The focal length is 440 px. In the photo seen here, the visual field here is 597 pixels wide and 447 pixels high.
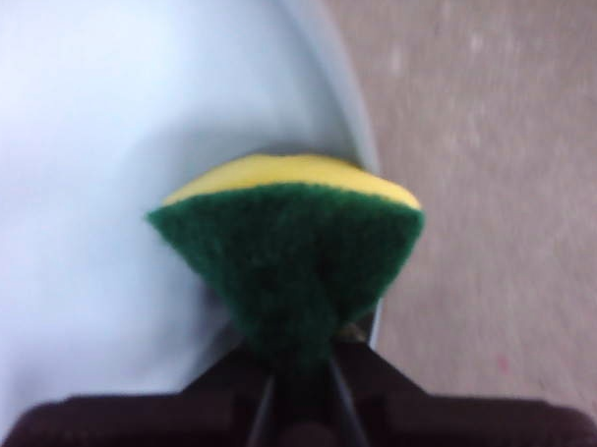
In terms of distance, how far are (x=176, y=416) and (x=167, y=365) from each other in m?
0.144

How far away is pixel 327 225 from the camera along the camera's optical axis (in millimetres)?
90

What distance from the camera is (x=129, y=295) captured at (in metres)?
0.185

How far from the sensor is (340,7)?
36.7cm

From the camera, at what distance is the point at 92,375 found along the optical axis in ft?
0.597

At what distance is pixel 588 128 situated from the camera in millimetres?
422

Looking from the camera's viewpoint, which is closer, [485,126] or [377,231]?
[377,231]

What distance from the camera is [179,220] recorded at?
0.316 feet

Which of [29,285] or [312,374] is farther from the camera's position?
[29,285]

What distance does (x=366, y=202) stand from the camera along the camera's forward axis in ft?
0.302

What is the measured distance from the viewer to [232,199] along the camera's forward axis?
9.1 centimetres

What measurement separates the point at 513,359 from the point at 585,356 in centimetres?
7.1

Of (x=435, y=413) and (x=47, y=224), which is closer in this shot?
(x=435, y=413)

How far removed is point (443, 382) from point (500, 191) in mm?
166

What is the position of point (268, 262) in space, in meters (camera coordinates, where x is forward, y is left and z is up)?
(0.090, 0.006, -0.008)

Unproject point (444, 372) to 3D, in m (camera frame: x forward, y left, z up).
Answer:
(0.320, -0.105, -0.108)

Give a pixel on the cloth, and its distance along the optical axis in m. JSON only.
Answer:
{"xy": [288, 255], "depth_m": 0.089}

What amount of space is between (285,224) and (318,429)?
0.040 metres
